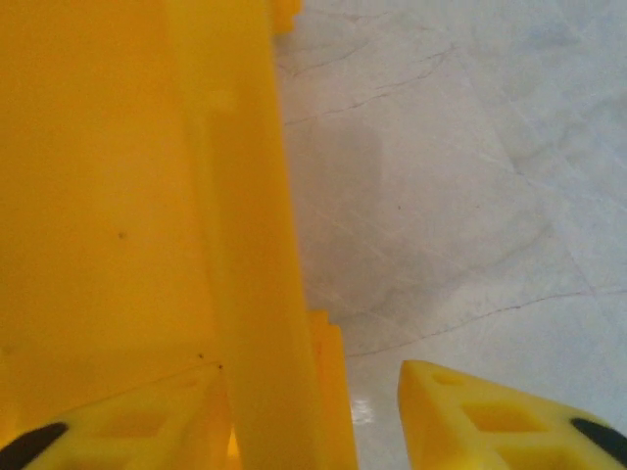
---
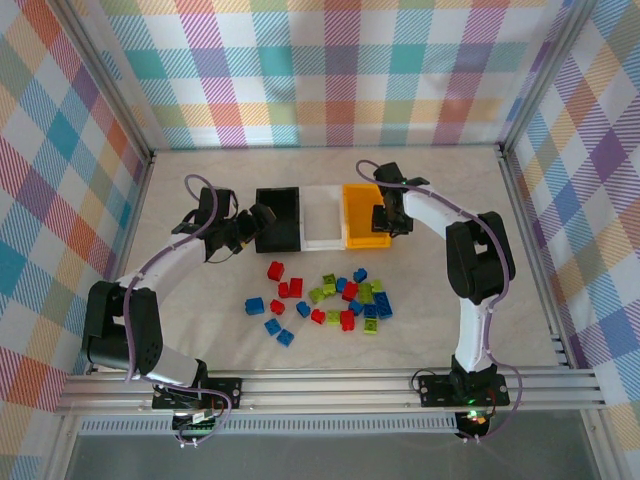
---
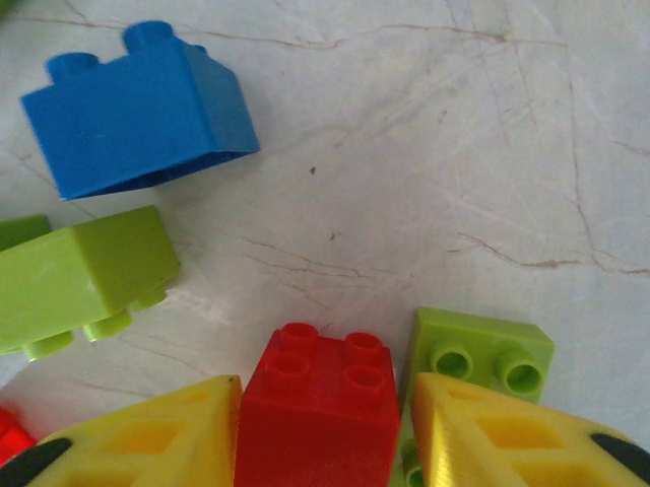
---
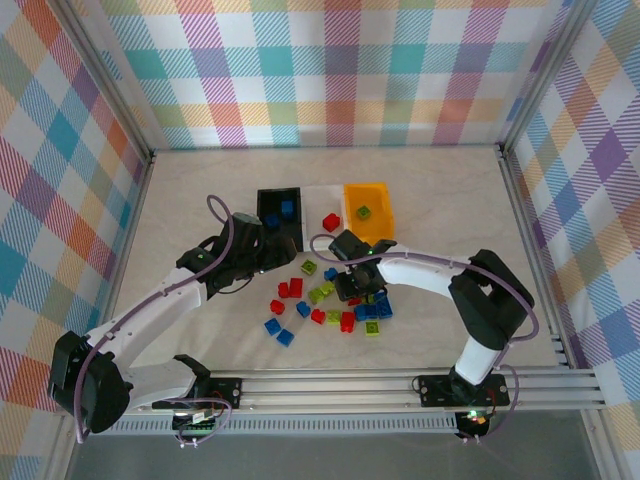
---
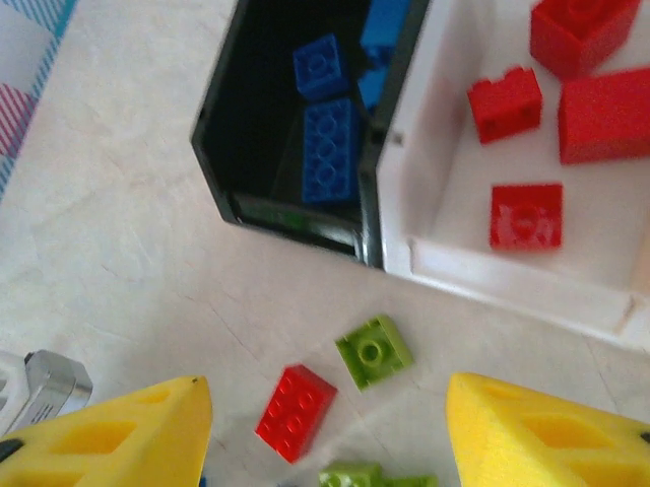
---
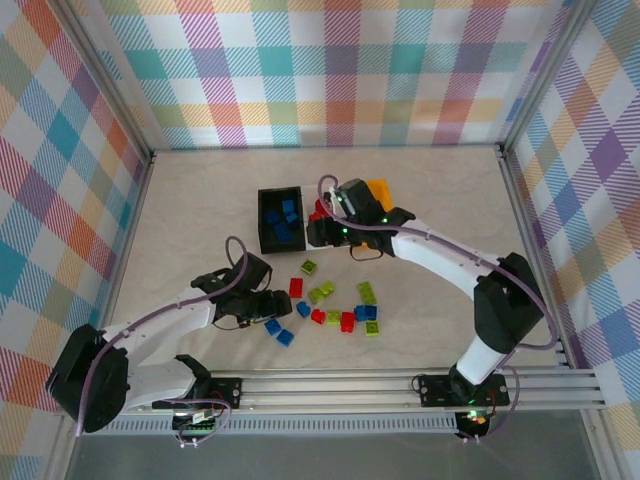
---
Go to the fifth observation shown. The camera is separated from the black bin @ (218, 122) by 235 mm.
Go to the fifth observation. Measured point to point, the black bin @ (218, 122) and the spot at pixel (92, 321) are 247 mm apart.
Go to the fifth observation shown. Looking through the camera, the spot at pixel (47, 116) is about 467 mm away.
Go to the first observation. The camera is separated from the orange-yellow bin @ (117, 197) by 109 mm.
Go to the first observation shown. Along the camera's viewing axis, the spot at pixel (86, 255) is 113 mm out.
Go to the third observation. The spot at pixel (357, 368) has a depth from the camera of 85 mm.
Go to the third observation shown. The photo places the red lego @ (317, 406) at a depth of 77 mm.
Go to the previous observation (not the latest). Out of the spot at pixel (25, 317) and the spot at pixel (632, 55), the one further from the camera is the spot at pixel (25, 317).
